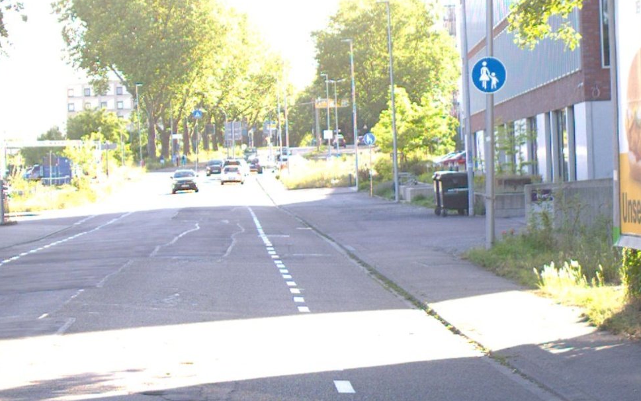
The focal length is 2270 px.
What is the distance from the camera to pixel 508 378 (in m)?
18.8

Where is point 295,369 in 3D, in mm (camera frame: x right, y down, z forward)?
(-207, 1391, 18814)

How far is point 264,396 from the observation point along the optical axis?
646 inches

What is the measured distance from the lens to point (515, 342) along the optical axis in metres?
22.9

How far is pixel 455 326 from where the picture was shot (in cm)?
2604

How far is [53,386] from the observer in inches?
653

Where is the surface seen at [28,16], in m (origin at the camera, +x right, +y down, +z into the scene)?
(-7.43, -4.66, 57.43)

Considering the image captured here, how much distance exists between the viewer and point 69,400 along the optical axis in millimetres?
15782

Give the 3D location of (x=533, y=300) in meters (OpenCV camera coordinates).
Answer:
(2.81, 1.30, 30.03)

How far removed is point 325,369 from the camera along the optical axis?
61.9 feet

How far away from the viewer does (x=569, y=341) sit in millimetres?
22393

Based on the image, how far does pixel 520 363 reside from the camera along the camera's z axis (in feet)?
65.9
